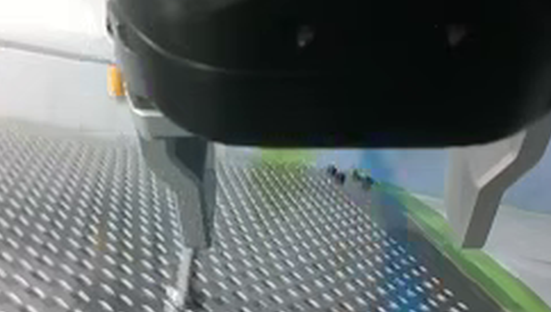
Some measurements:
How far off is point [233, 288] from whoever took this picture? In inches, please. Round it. Approximately 15 in.
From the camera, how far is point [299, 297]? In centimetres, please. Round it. 38 cm, roughly.
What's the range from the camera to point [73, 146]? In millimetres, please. That's 623 mm.
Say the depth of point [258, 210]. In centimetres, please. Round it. Close to 54 cm.
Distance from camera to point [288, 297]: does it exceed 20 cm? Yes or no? yes
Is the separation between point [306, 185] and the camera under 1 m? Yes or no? yes
